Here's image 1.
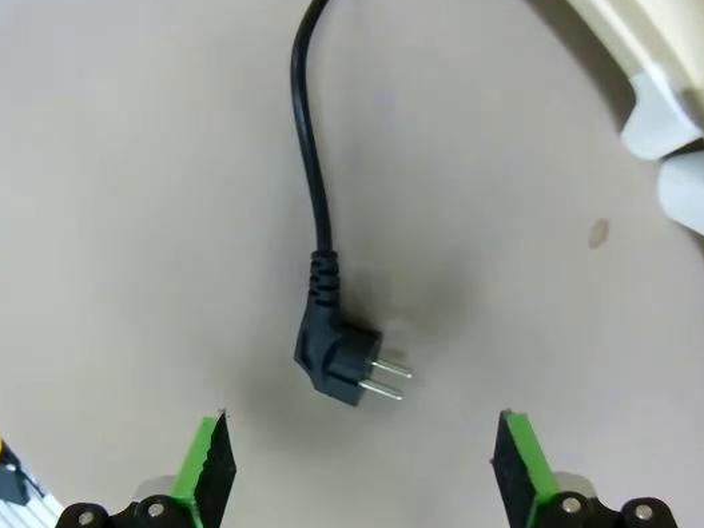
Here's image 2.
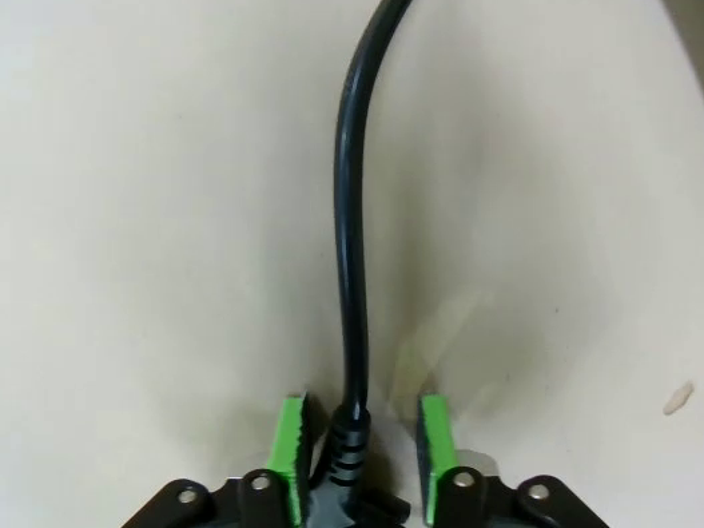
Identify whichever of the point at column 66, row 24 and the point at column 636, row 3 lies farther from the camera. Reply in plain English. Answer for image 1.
Depth comparison of the point at column 66, row 24 and the point at column 636, row 3: the farther is the point at column 66, row 24.

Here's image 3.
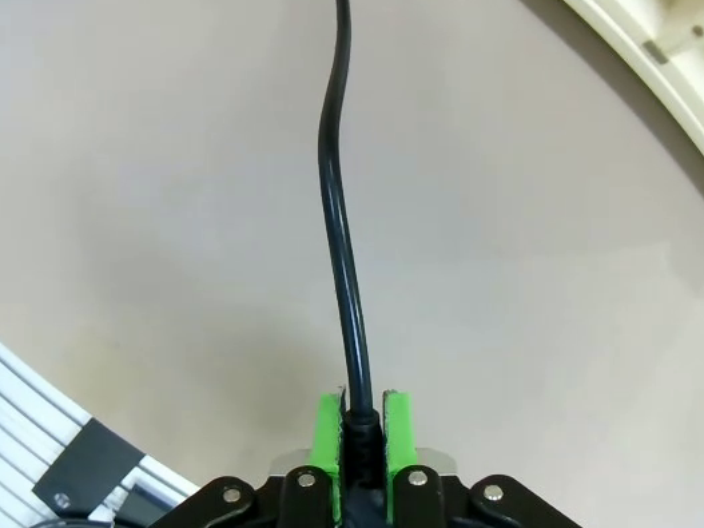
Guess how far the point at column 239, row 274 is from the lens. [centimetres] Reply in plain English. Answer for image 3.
The distance between the lens and the point at column 239, row 274 is 27.4 centimetres.

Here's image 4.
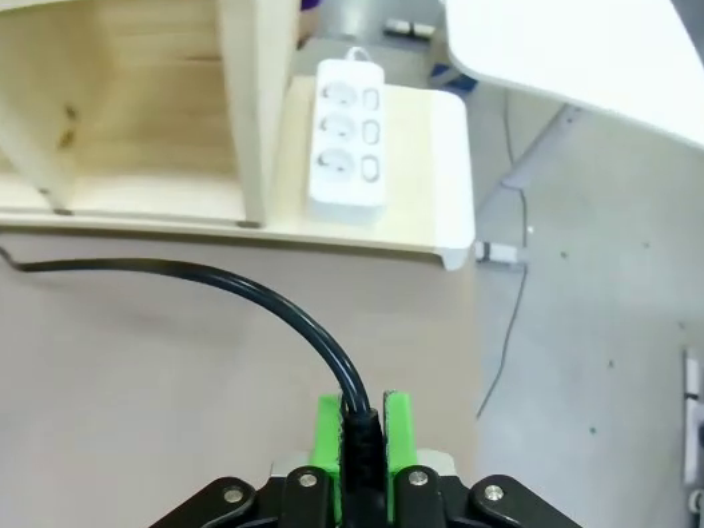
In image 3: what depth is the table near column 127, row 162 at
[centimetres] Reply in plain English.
The image puts the table near column 127, row 162 at a depth of 26.1 centimetres.

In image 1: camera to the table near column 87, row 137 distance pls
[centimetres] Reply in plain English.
The table near column 87, row 137 appears at a camera distance of 22.4 centimetres.

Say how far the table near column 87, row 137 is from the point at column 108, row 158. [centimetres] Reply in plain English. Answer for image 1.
The straight-line distance between the table near column 87, row 137 and the point at column 108, row 158 is 1.9 centimetres.

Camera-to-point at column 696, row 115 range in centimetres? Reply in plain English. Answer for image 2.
The z-distance from the camera to the point at column 696, row 115 is 12.7 centimetres.

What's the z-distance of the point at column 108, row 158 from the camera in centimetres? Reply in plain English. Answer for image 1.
The point at column 108, row 158 sits 22.5 centimetres from the camera.

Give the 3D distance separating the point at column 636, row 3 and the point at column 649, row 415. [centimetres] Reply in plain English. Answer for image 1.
The point at column 636, row 3 and the point at column 649, row 415 sit about 21.9 centimetres from each other.

